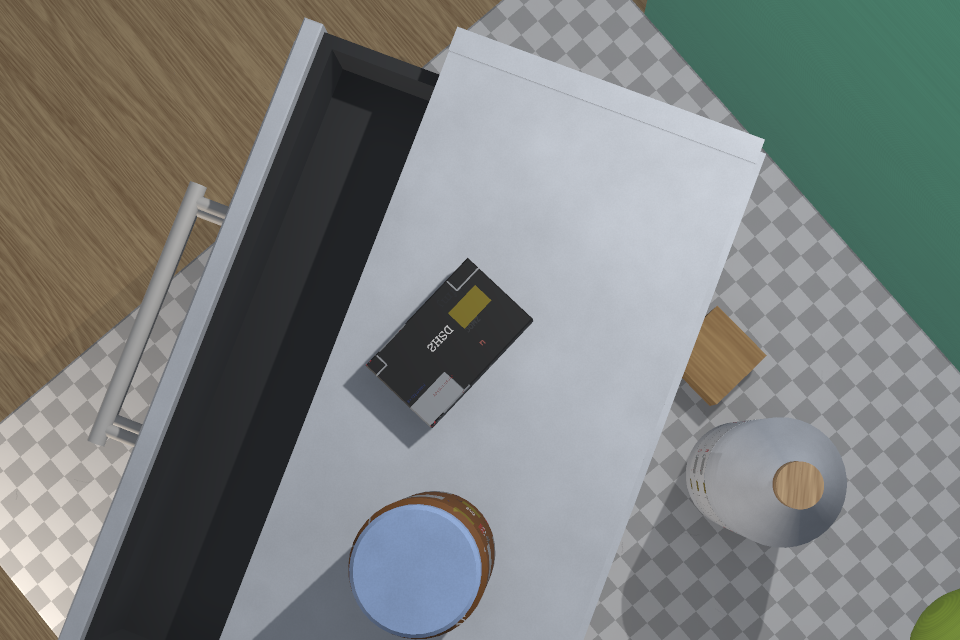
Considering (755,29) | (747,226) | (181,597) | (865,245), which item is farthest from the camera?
(865,245)

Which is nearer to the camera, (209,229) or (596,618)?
(596,618)

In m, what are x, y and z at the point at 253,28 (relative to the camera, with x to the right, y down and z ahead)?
(-0.322, -0.414, 2.234)

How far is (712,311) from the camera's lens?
1251mm

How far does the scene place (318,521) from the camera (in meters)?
0.885

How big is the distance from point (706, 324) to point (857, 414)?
6.17 inches

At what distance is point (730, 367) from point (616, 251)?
0.384m

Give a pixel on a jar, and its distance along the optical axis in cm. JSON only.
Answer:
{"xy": [422, 564], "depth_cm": 74.2}

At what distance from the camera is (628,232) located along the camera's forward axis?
0.891 m

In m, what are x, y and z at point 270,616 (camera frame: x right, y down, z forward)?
(-0.118, 0.166, 0.882)

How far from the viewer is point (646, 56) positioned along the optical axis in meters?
1.326

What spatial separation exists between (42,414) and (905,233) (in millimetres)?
892

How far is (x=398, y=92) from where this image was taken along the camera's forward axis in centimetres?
98.3

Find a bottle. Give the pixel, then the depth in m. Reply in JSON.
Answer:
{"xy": [768, 480], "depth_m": 1.012}

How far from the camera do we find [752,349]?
124.7 cm

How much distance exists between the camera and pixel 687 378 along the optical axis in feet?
4.173

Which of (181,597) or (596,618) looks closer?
(181,597)

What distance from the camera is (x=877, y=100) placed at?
142.2 centimetres

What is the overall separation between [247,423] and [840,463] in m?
0.397
